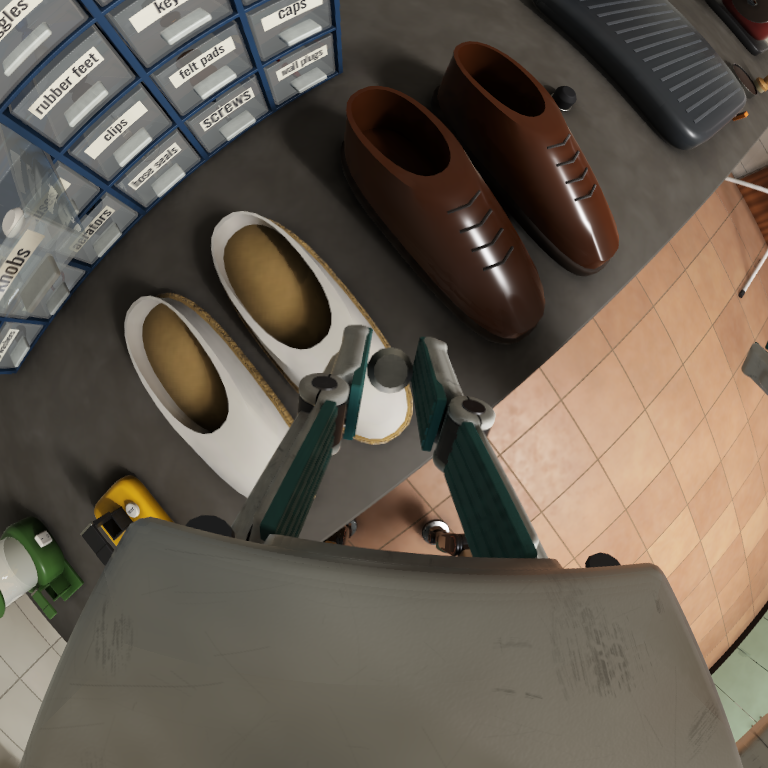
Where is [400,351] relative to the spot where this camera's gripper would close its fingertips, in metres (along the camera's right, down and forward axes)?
(0.004, -0.009, 0.009)

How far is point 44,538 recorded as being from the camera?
0.32 meters

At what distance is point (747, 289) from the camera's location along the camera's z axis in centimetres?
131.5

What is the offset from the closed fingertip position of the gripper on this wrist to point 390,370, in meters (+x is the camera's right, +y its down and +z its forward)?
(-0.001, 0.000, 0.006)

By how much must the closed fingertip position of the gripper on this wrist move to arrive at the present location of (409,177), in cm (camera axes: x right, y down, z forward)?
(1.5, -14.9, 8.7)

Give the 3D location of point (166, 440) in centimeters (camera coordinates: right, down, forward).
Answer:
(-22.2, 5.8, 34.6)

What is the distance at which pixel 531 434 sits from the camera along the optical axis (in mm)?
1278

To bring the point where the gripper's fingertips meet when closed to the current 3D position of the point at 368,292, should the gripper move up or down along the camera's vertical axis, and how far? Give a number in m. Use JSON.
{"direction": "up", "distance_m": 0.079}

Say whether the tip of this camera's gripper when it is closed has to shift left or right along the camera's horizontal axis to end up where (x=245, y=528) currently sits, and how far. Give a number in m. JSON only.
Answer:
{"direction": "left", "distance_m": 0.035}

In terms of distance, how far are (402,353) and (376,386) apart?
0.02 meters

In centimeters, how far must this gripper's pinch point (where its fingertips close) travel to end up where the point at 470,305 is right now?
16.7

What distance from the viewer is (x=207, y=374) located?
0.33 m

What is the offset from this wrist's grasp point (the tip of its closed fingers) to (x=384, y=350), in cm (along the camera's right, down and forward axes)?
(-0.3, -1.0, 0.8)

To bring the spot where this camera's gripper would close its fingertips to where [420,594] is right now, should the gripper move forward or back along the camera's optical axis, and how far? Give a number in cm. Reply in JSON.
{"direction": "back", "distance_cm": 12.5}

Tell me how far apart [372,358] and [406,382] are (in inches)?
0.78

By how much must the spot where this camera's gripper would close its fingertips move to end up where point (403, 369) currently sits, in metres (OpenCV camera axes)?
(0.005, -0.001, 0.007)

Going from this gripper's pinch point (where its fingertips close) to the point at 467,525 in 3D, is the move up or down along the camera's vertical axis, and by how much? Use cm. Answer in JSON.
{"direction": "down", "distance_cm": 4.8}

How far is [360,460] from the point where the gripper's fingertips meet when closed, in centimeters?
20.3

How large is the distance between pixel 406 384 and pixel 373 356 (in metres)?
0.02

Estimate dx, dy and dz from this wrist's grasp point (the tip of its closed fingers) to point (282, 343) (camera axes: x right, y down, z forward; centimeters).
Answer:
(-9.4, -3.0, 16.0)
